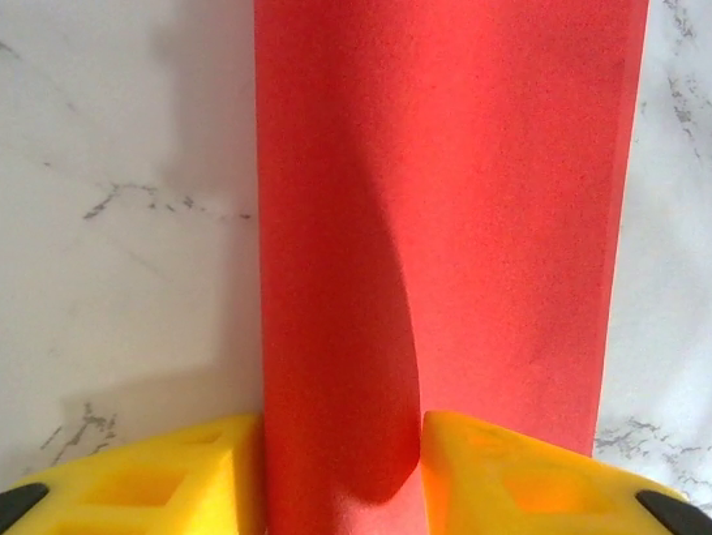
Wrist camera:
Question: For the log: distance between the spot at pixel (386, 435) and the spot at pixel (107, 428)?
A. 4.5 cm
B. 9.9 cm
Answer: A

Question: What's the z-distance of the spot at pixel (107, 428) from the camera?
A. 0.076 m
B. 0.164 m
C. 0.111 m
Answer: A

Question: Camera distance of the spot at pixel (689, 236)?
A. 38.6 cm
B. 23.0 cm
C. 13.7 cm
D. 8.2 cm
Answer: C

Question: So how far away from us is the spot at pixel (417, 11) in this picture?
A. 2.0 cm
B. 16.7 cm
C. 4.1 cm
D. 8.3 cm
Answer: D

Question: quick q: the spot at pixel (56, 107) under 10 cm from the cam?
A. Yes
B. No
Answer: A

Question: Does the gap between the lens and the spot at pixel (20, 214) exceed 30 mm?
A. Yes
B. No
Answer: A

